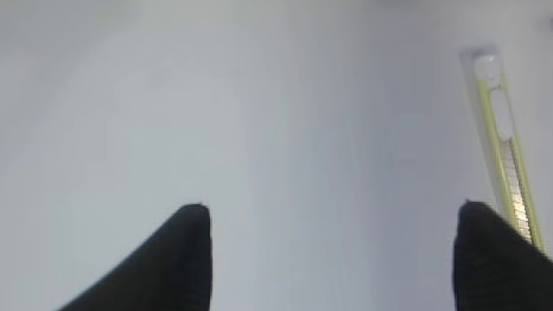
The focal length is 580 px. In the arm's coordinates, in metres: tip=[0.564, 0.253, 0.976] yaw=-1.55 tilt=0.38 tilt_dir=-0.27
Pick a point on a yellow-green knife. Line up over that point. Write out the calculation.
Yellow-green knife: at (507, 152)
Spot straight below the gripper: (286, 146)
Error right in the image ≈ 0.124 m
Error up in the image ≈ -0.003 m
Image right, in the arm's axes = (cos(yaw), sin(yaw)) = (cos(-1.55), sin(-1.55)) = (0.021, -1.000)
Image up, in the arm's axes = (-sin(yaw), cos(yaw)) = (1.000, 0.021)
Move = error right × image right + error up × image up = 0.124 × (0.021, -1.000) + (-0.003) × (1.000, 0.021) = (0.000, -0.124) m
Goal = tip + move = (0.564, 0.253) + (0.000, -0.124) = (0.564, 0.129) m
Distance to move = √(0.000² + (-0.124)²) = 0.124 m
Lined up to begin with (within 0.02 m)? 0.124 ≥ 0.02, so no
